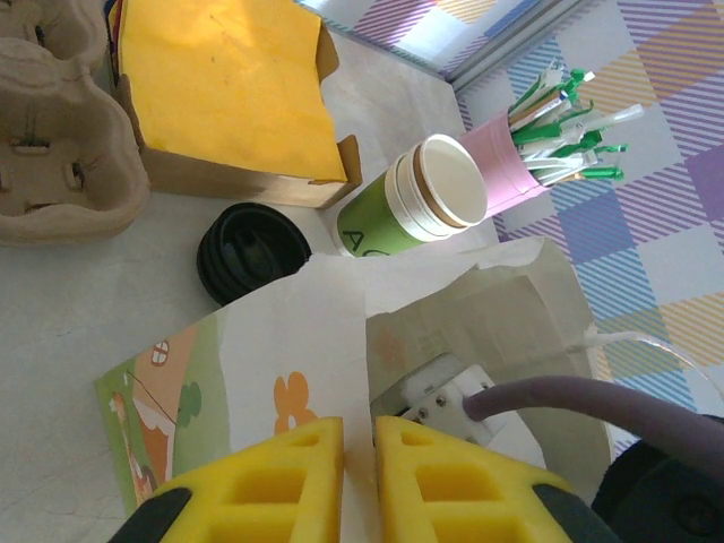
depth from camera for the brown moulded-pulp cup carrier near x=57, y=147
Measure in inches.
11.7 in from the camera.
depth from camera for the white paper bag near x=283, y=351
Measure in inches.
5.1 in from the camera.
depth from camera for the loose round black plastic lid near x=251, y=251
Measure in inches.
14.4 in from the camera.
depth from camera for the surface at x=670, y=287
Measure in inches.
23.3 in from the camera.
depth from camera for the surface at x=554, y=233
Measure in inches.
27.7 in from the camera.
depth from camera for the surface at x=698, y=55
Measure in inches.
22.3 in from the camera.
